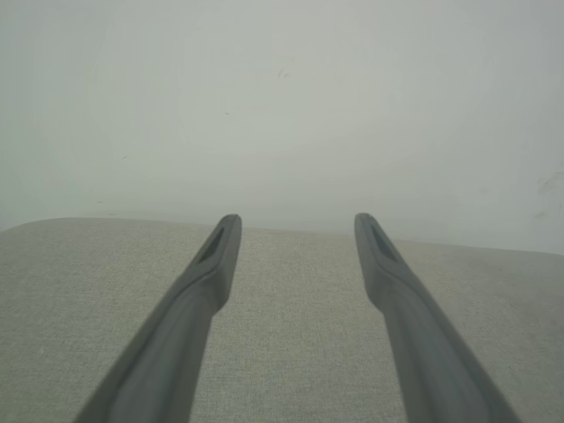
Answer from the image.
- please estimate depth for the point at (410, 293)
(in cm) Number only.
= 6.8
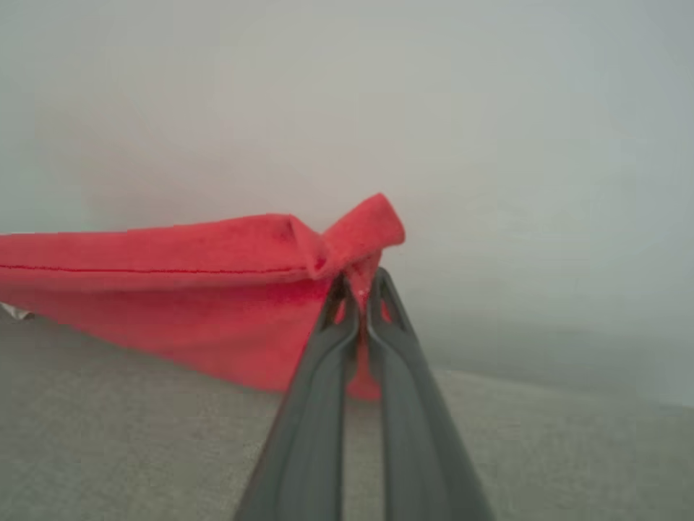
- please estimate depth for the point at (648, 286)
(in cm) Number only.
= 32.0
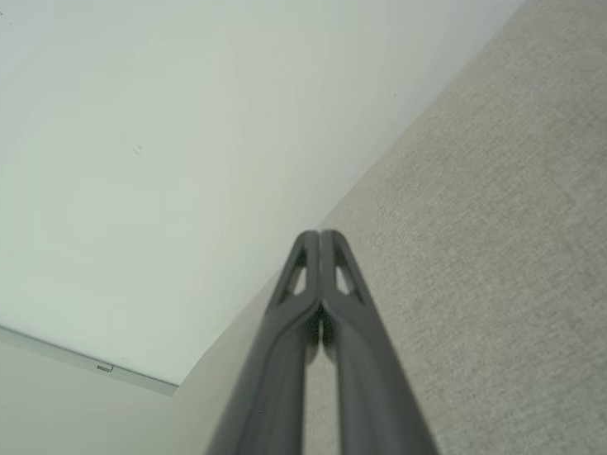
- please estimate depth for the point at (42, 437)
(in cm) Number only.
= 89.4
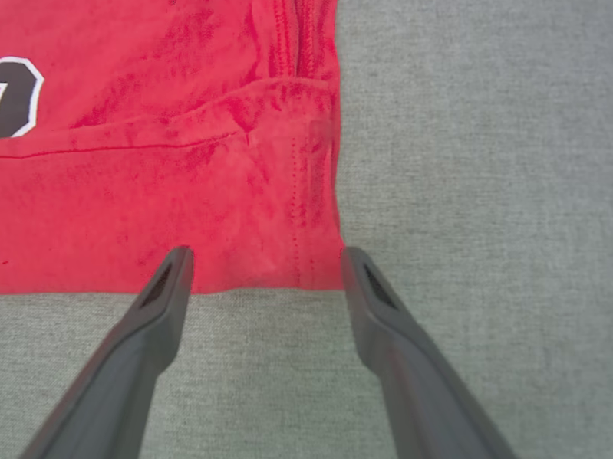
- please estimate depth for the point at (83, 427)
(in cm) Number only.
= 5.7
